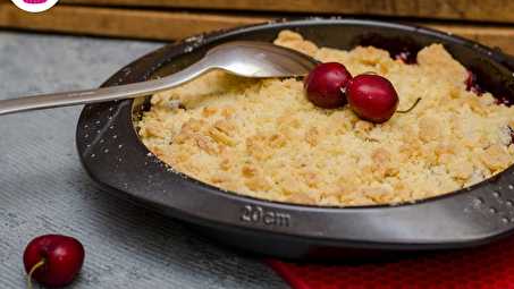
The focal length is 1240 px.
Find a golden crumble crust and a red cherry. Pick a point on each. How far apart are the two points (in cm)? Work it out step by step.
Golden crumble crust: pixel (335, 139), depth ≈ 61.0 cm
Red cherry: pixel (372, 98), depth ≈ 61.2 cm
Offset across the image ≈ 2.8 cm
Depth offset = 61.2 − 61.0 = 0.2 cm
Total distance = √(offset across the image² + depth offset²) = √(2.8² + 0.2²) = 2.8 cm
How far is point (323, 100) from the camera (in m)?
0.634
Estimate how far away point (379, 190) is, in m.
0.570
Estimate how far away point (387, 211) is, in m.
0.538
